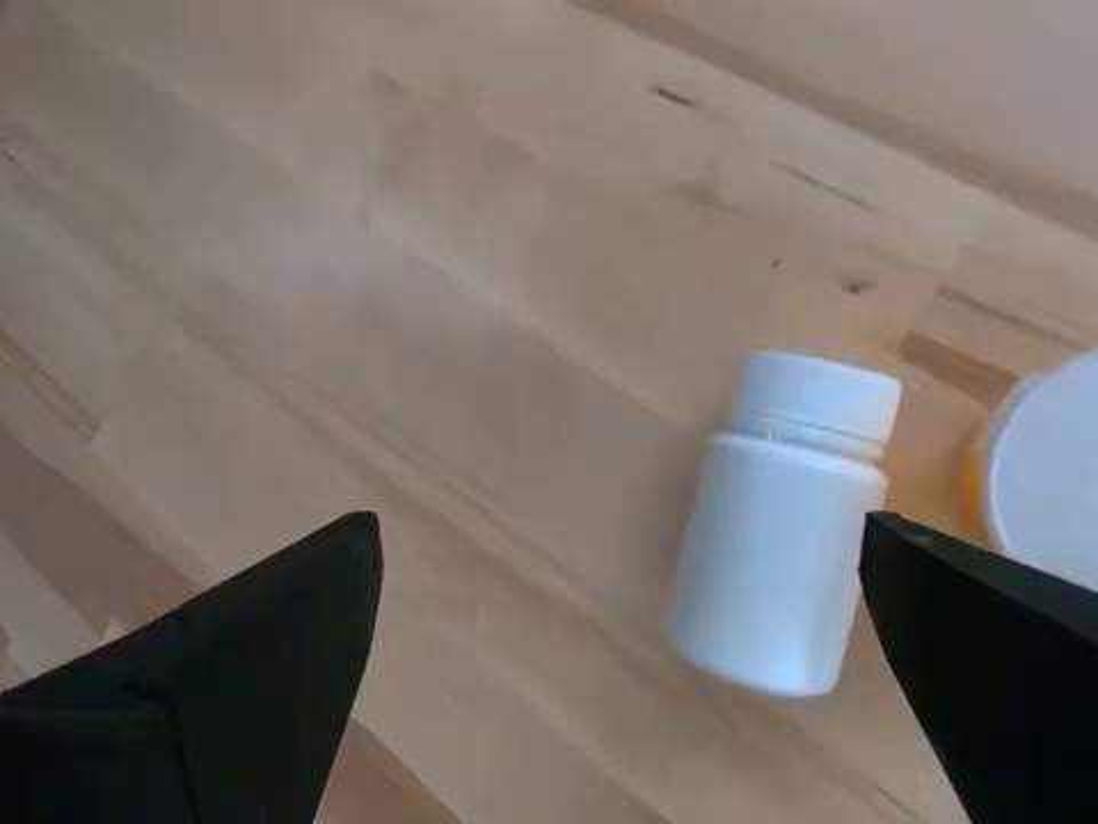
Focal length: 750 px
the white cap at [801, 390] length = 3.2 centimetres
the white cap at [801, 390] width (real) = 1.3 centimetres
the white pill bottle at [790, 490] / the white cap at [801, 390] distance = 2.1 centimetres
